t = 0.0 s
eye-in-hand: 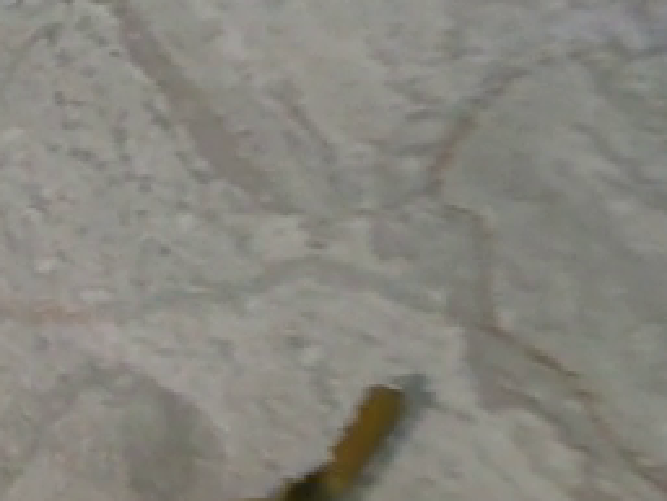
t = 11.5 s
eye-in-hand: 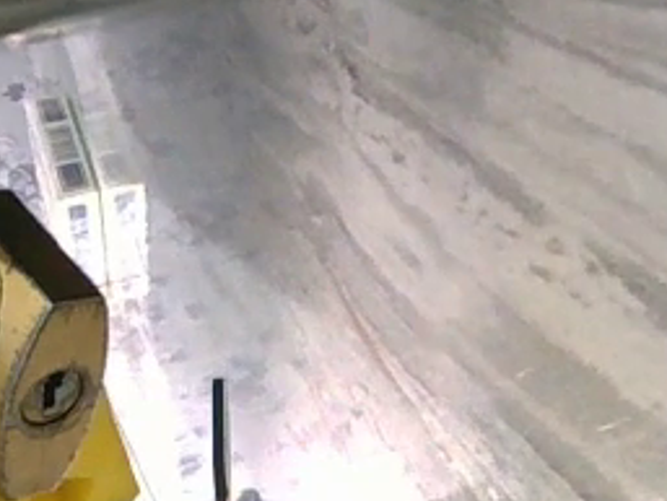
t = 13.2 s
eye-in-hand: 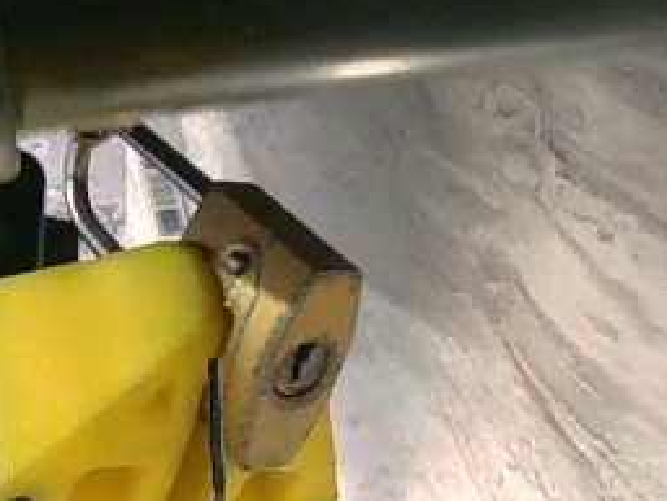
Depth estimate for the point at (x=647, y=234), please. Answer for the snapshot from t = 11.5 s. I'd say 76 mm.
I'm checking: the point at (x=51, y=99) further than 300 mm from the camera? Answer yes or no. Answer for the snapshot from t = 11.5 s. Yes.
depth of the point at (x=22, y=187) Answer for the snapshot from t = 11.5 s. It's about 641 mm away.
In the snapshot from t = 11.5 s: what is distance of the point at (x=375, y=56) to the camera About 113 mm from the camera.
